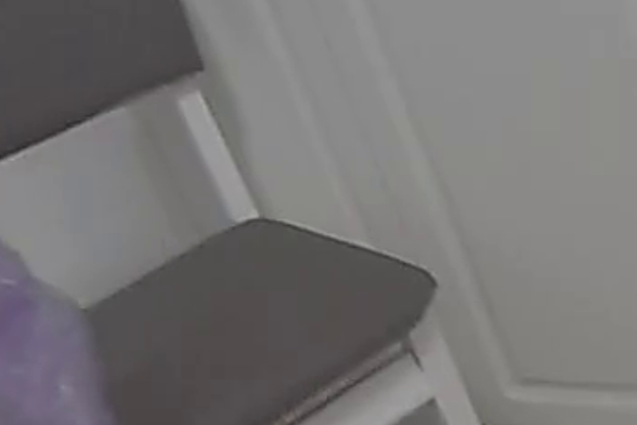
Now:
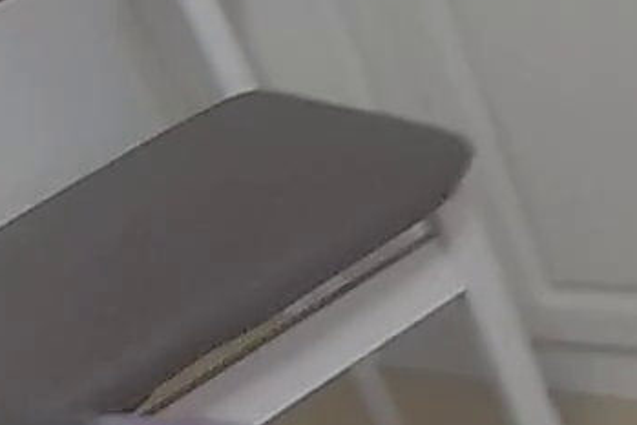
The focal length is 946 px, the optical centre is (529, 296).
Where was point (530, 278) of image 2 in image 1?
[495, 377]
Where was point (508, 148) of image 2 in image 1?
[476, 270]
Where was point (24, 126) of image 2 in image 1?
[46, 237]
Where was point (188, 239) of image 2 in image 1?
[207, 356]
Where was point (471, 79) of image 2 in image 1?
[442, 208]
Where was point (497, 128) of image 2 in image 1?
[466, 255]
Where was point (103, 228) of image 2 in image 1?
[133, 343]
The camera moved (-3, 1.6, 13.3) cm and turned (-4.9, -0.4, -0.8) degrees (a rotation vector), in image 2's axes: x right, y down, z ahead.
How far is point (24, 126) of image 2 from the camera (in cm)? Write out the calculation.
In image 1: (46, 237)
Lens distortion: too large to triangulate
Depth: about 111.4 cm
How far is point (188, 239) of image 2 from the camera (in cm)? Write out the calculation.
In image 1: (207, 356)
Lens distortion: too large to triangulate
Depth: about 53.5 cm
